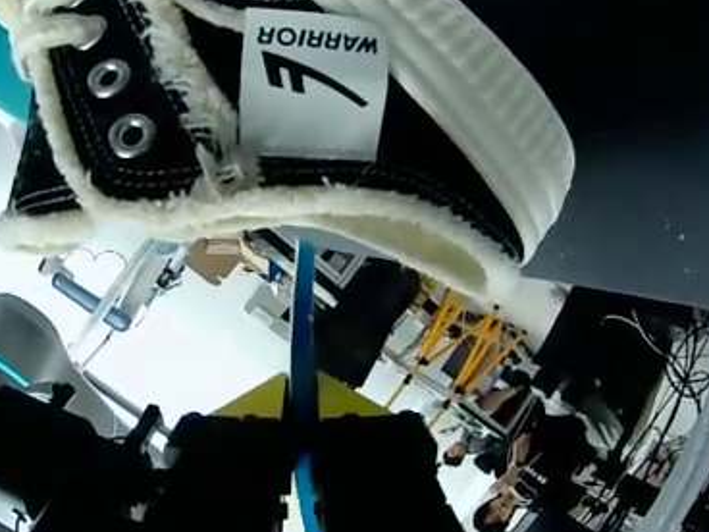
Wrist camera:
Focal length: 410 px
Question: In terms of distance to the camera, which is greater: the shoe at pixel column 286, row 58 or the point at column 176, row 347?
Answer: Between the shoe at pixel column 286, row 58 and the point at column 176, row 347, the more distant from the lens is the point at column 176, row 347.

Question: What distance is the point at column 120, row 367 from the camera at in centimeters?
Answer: The photo places the point at column 120, row 367 at a depth of 274.3 cm.

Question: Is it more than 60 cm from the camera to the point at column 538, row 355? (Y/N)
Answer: Y

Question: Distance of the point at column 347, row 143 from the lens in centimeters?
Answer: The camera's distance to the point at column 347, row 143 comes out to 9.2 cm.

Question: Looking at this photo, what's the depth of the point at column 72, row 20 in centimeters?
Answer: The point at column 72, row 20 lies at roughly 7.2 cm from the camera.

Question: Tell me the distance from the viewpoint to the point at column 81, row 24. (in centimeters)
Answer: The estimated depth of the point at column 81, row 24 from the camera is 7.2 cm.

